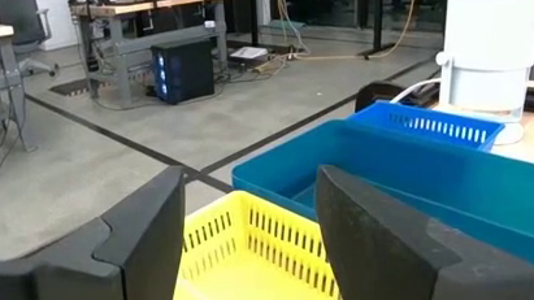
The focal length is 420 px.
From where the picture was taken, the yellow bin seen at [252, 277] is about 0.335 meters away.
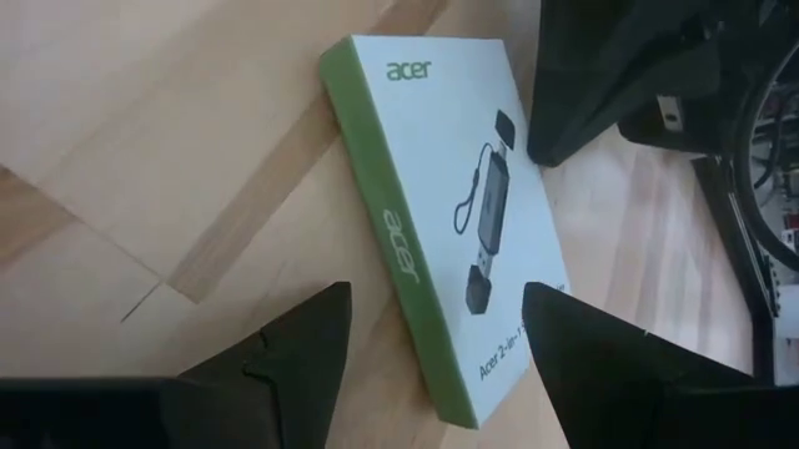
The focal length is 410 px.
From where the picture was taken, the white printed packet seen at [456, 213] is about 0.115 meters away.
